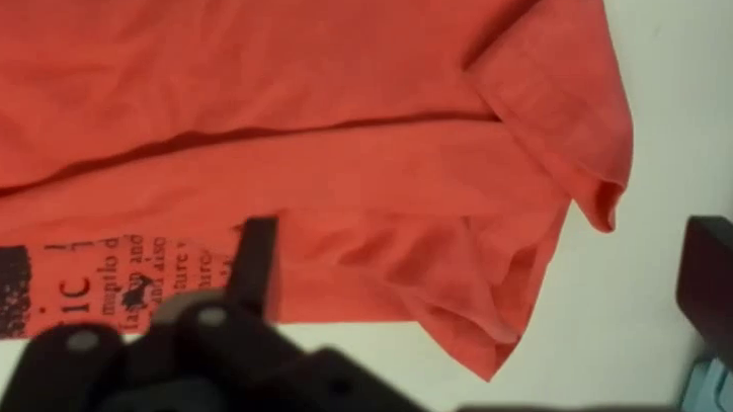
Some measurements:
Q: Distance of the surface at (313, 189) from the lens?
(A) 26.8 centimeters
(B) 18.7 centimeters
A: A
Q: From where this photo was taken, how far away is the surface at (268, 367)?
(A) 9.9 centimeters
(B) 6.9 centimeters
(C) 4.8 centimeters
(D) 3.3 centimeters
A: A
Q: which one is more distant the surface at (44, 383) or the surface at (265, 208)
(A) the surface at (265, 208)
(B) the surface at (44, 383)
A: A
